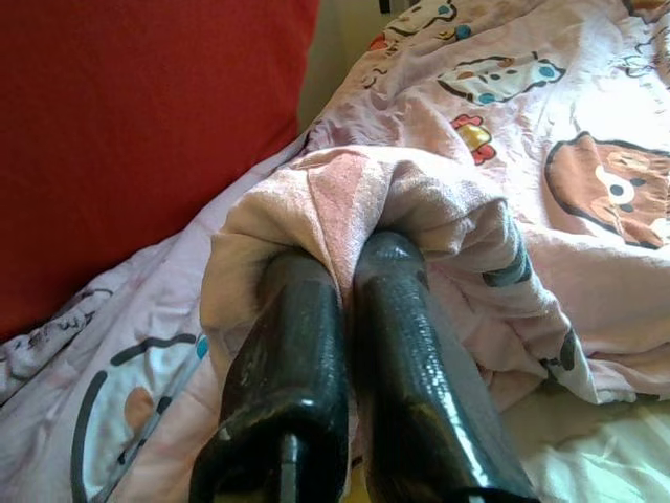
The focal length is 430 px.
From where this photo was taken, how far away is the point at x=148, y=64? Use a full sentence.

Seen from the camera, the point at x=148, y=64 lies at a depth of 38.1 centimeters.

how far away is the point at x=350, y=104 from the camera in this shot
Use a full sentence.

The distance from the camera to the point at x=350, y=104 comes out to 74.6 centimeters.

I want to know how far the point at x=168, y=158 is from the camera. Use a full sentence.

Looking through the camera, the point at x=168, y=158 is about 46.4 centimeters away.

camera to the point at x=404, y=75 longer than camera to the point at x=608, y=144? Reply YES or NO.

YES

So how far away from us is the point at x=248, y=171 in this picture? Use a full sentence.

The depth of the point at x=248, y=171 is 61.9 centimeters.

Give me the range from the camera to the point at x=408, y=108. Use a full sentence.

The depth of the point at x=408, y=108 is 70.8 centimeters.

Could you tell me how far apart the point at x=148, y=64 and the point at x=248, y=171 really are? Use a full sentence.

Between the point at x=148, y=64 and the point at x=248, y=171, the distance is 24.8 centimeters.

